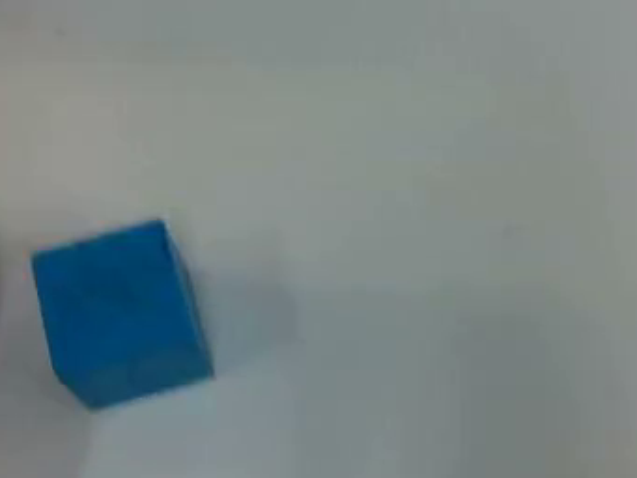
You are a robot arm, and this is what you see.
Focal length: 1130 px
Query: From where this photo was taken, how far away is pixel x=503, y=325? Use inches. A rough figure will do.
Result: 17in
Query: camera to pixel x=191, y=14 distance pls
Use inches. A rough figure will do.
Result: 20in
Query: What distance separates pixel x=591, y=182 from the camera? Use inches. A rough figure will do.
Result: 18in
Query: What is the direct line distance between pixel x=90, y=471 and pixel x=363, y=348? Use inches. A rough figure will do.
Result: 4in
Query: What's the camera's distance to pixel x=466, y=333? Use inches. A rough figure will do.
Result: 17in
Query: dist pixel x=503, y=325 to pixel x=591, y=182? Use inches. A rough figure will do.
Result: 3in
